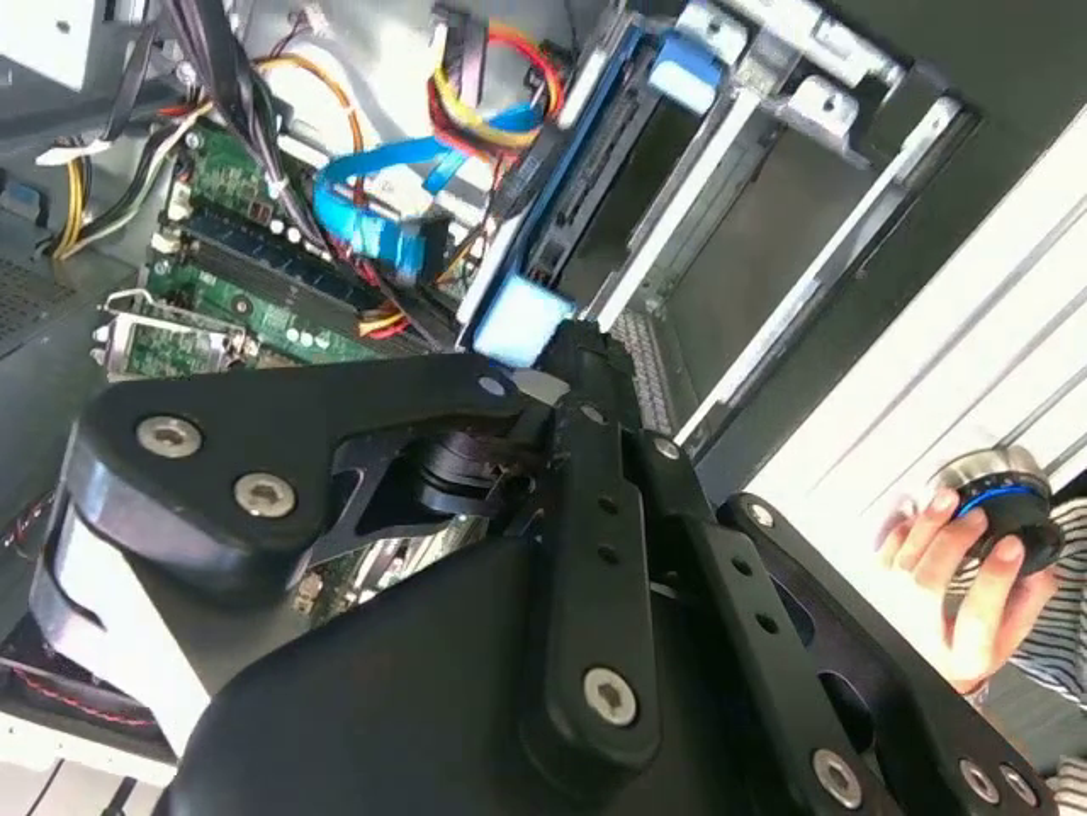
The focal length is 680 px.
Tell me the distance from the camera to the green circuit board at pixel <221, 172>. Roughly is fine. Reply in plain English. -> About 33 cm from the camera.
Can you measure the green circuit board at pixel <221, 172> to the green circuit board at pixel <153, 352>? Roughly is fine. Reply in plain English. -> ~12 cm
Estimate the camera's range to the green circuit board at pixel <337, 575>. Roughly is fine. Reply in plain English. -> It's about 43 cm away.
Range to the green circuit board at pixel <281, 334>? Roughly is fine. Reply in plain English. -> It's roughly 37 cm from the lens.
